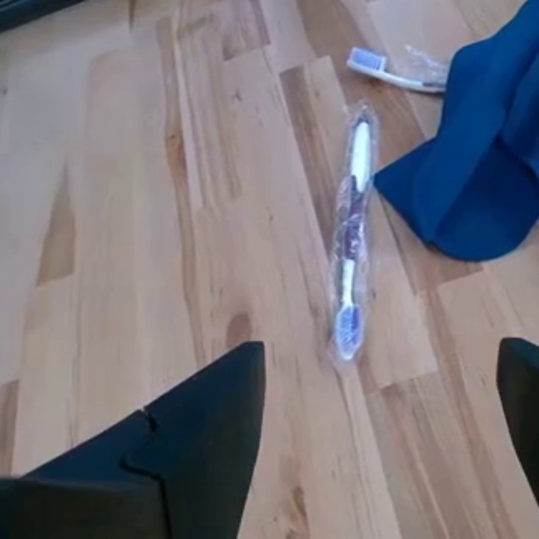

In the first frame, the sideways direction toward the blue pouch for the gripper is right.
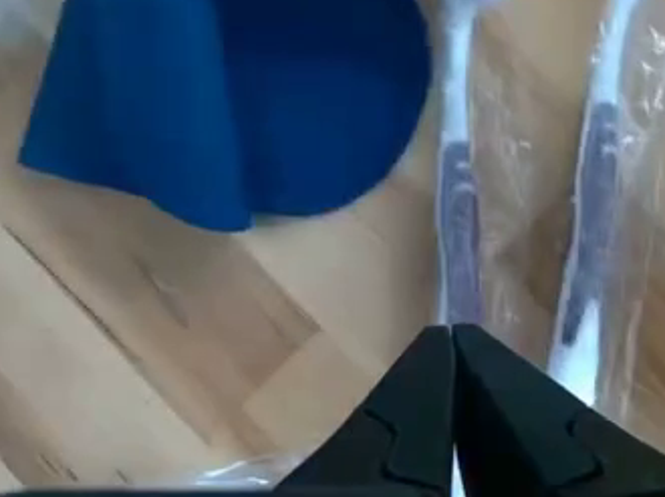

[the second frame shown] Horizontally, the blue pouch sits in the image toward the left.
